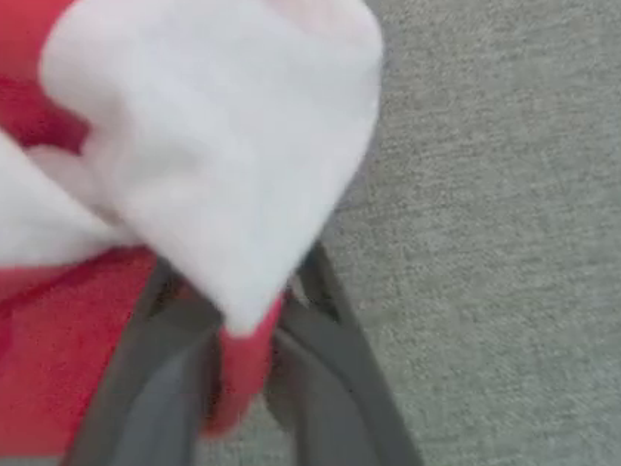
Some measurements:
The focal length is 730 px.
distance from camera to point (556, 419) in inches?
roughly 5.1 inches
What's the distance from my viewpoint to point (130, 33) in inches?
roughly 3.0 inches
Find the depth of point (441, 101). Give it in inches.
roughly 5.6 inches
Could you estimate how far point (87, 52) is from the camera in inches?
roughly 3.0 inches
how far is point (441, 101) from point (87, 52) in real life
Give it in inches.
roughly 3.2 inches
